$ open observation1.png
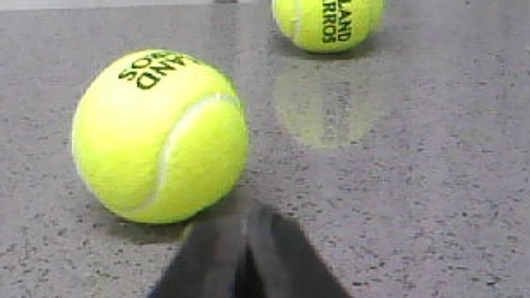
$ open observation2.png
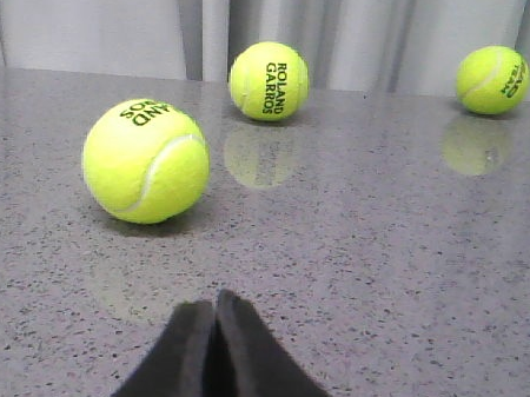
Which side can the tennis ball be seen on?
left
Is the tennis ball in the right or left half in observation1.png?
left
